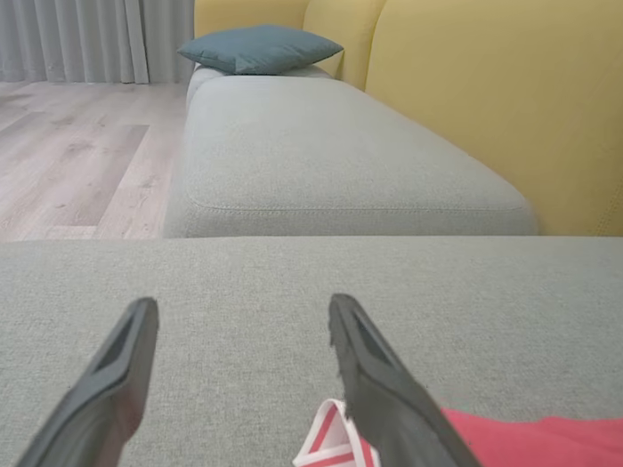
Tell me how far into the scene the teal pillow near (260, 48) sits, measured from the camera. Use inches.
roughly 63.6 in
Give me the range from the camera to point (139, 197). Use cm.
roughly 141.0 cm
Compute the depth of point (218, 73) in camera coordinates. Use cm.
roughly 166.2 cm
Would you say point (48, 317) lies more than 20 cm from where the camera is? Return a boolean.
true
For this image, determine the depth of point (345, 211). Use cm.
roughly 63.0 cm
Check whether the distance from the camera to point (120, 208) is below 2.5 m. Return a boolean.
true
